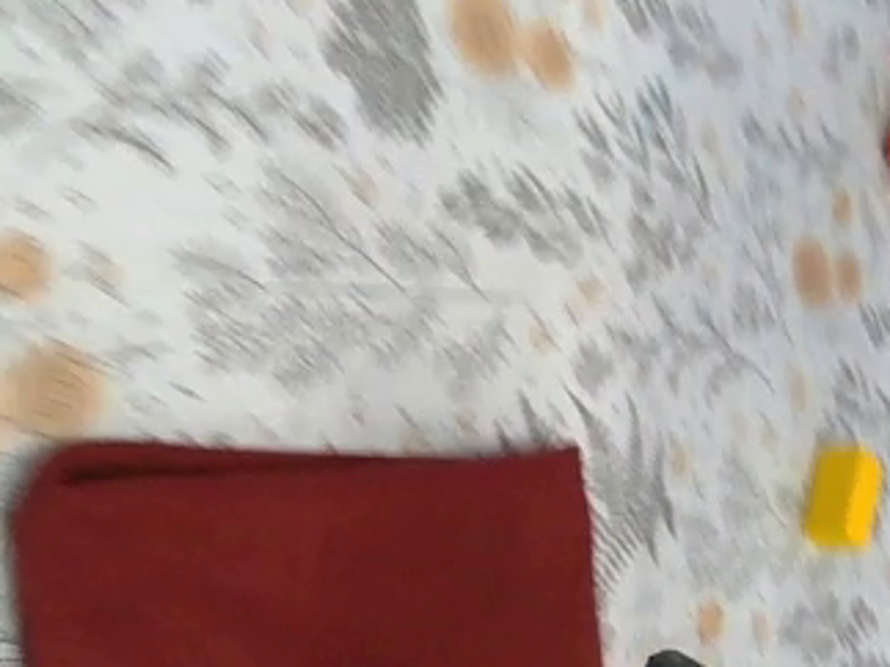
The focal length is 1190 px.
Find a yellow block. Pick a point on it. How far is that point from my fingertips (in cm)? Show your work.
Where the fingertips would meet: pixel (313, 664), depth ≈ 14.9 cm
Yellow block: pixel (847, 472), depth ≈ 62.2 cm
Ahead = object depth − fingertip depth = 62.2 − 14.9 = 47.3 cm
Right of the fingertips ≈ 27.4 cm
Down from the fingertips ≈ -4.1 cm
Straight-line distance = √(ahead² + right² + down²) = √(47.3² + 27.4² + (-4.1)²) = 54.8 cm
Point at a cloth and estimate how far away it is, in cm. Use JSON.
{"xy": [312, 640], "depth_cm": 41.4}
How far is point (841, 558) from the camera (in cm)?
65.4
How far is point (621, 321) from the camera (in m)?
0.535
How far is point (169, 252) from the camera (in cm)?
38.6
